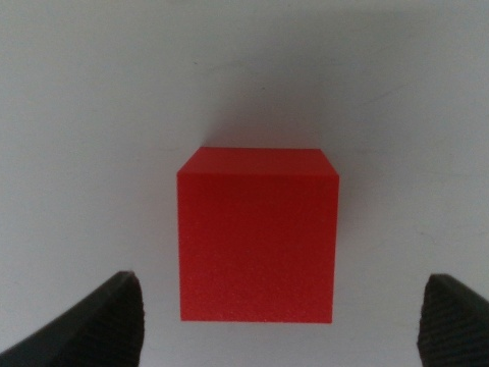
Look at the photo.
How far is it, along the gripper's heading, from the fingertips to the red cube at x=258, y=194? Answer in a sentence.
Projected onto the approach axis, the distance from the fingertips to the red cube at x=258, y=194 comes to 2.7 cm.
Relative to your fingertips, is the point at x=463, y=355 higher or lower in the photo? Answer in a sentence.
In the photo, the point at x=463, y=355 appears lower than the fingertips.
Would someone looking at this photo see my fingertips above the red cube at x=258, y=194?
No.
